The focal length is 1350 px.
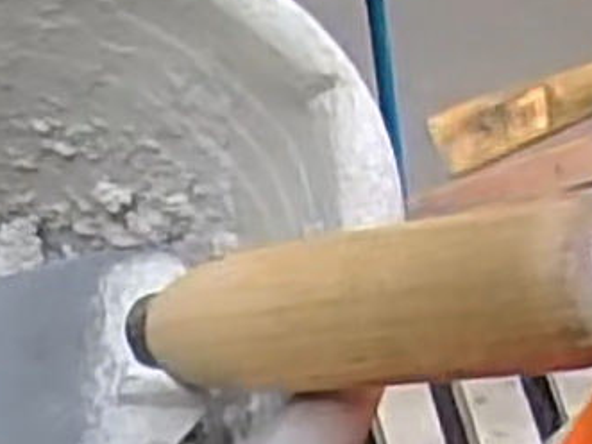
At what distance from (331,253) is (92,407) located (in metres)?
0.140

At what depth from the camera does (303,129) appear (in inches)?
16.04

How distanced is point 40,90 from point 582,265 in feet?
0.809

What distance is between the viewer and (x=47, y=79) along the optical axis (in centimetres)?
45.8

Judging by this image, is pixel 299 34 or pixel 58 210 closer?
pixel 299 34

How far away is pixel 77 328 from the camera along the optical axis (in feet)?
1.430

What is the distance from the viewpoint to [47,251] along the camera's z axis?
0.518 m

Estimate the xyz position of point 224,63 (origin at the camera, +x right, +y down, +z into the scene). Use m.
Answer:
(-0.022, -0.049, 0.418)

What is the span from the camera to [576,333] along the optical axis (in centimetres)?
26.9

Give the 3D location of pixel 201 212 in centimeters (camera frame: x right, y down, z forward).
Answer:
(-3.2, -0.3, 46.2)

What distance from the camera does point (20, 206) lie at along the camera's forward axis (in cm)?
51.6

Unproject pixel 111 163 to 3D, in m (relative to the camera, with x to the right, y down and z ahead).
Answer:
(-0.065, -0.020, 0.479)

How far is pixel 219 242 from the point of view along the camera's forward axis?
458mm

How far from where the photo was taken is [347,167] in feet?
1.239

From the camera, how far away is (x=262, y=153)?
43.1 centimetres

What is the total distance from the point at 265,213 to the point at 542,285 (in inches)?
7.25

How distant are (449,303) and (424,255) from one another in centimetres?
1.2

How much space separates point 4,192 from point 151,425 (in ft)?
0.484

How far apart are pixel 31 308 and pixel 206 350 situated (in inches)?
5.49
